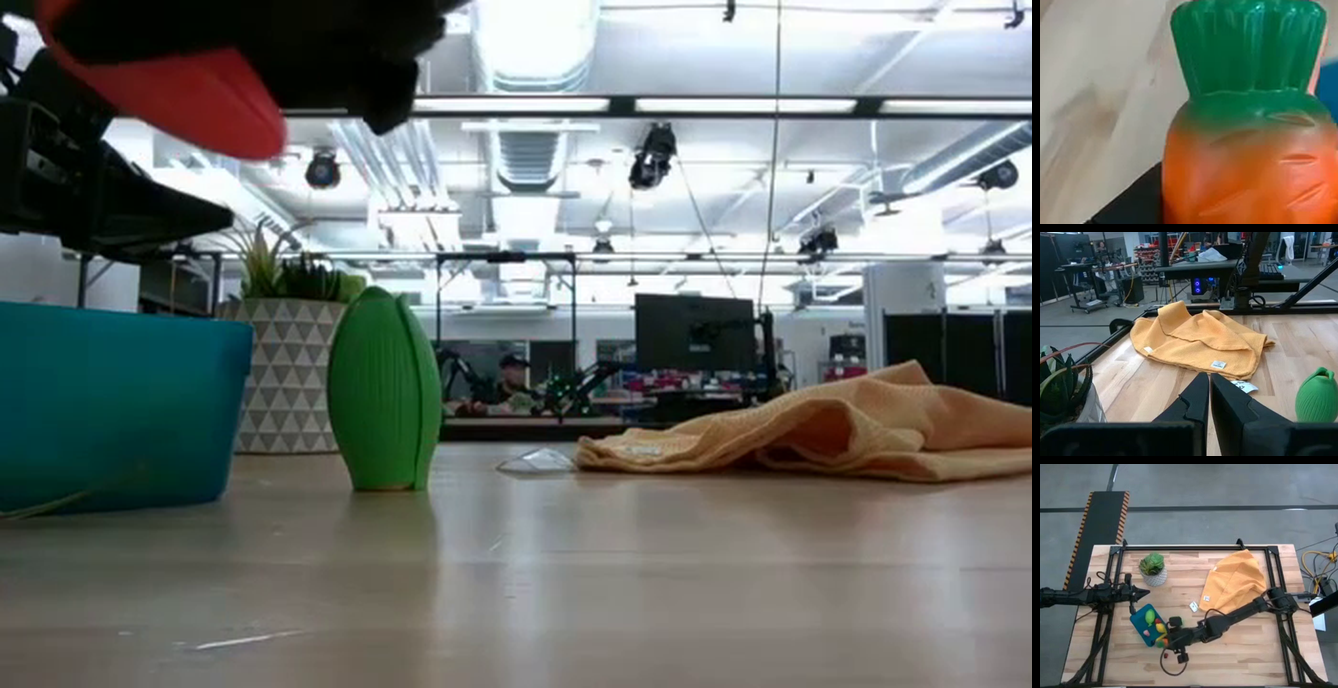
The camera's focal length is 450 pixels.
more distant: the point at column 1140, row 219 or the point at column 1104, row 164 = point at column 1104, row 164
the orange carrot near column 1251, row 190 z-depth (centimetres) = 7.8
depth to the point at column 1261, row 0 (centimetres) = 8.7
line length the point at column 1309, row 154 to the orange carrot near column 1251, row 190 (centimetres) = 1.3
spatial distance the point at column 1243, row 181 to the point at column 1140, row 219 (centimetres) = 1.9
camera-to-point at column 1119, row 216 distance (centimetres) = 7.6
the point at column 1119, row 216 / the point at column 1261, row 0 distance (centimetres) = 4.8
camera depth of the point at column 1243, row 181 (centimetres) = 7.8
